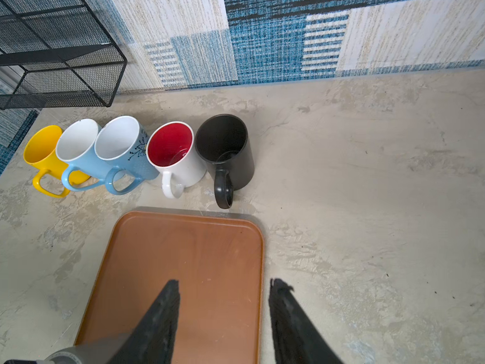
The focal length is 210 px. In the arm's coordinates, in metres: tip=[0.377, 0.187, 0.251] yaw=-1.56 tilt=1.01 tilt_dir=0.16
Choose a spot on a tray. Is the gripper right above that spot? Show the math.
Tray: pixel (206, 252)
Where the gripper would land: (261, 301)
Gap right in the picture ≈ -0.081 m
Gap up in the picture ≈ 0.063 m
Picture right, in the arm's axes = (cos(yaw), sin(yaw)) = (cos(-1.56), sin(-1.56)) = (0.011, -1.000)
Picture up, in the arm's axes = (-sin(yaw), cos(yaw)) = (1.000, 0.011)
Move = gap right × picture right + gap up × picture up = -0.081 × (0.011, -1.000) + 0.063 × (1.000, 0.011) = (0.062, 0.082) m
Goal = tip + move = (0.377, 0.187) + (0.062, 0.082) = (0.439, 0.269) m
Distance to move = √(0.062² + 0.082²) = 0.103 m
Lined up (within 0.02 m)? 0.103 ≥ 0.02, so no
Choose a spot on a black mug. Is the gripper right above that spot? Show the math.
Black mug: pixel (222, 145)
Where the gripper would land: (261, 301)
Gap right in the picture ≈ -0.046 m
Gap up in the picture ≈ 0.227 m
Picture right, in the arm's axes = (cos(yaw), sin(yaw)) = (cos(-1.56), sin(-1.56)) = (0.011, -1.000)
Picture up, in the arm's axes = (-sin(yaw), cos(yaw)) = (1.000, 0.011)
Move = gap right × picture right + gap up × picture up = -0.046 × (0.011, -1.000) + 0.227 × (1.000, 0.011) = (0.226, 0.048) m
Goal = tip + move = (0.377, 0.187) + (0.226, 0.048) = (0.603, 0.235) m
Distance to move = √(0.226² + 0.048²) = 0.231 m
Lined up (within 0.02 m)? 0.231 ≥ 0.02, so no
